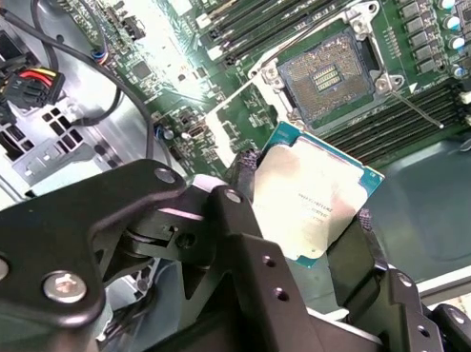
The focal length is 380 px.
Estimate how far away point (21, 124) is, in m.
0.270
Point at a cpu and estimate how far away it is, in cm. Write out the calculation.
Location: (319, 189)
Edges: (257, 169), (348, 224)
Apparent size = sqrt((348 - 257)^2 + (224 - 169)^2) = 106 px
Real size ≈ 4.2 cm
Distance = focal length * real size / apparent size = 380 * 4.2 / 106 = 15.1 cm
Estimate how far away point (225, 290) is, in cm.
8.8
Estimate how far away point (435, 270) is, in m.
0.218
